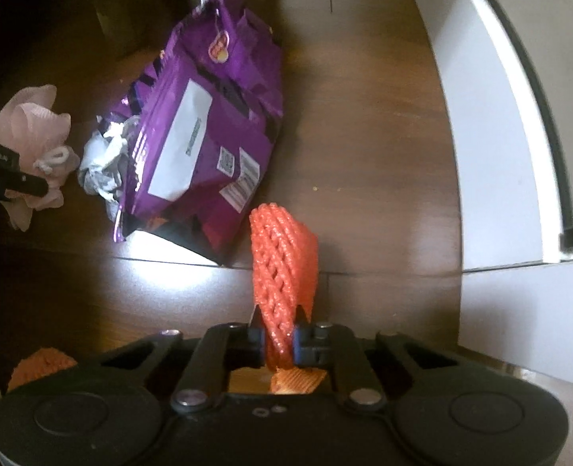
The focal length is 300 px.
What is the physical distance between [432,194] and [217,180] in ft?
0.57

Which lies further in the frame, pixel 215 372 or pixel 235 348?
pixel 235 348

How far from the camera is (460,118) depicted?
218 millimetres

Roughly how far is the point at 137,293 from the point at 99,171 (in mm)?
106

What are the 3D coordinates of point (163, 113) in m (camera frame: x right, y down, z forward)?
(-0.060, -0.060, 0.128)

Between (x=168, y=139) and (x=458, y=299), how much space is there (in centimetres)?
24.2

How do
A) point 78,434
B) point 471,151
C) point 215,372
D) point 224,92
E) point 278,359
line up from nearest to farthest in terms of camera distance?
point 78,434 < point 215,372 < point 278,359 < point 224,92 < point 471,151

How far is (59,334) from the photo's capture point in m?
0.22

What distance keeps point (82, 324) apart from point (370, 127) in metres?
0.32

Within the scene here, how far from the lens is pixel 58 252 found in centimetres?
23.0

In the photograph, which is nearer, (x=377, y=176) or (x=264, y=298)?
(x=264, y=298)

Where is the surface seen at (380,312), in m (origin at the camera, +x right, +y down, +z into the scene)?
(0.073, 0.061, 0.215)

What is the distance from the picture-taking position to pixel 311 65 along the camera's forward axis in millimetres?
246

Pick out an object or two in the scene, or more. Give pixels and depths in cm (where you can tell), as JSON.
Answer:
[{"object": "orange foam net sleeve", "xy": [282, 266]}, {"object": "purple chip bag", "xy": [203, 138], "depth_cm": 14.7}]

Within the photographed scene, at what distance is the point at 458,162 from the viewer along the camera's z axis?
228 millimetres

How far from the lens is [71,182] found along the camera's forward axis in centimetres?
24.0

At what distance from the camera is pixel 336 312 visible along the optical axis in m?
0.22

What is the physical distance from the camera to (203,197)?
0.16 meters
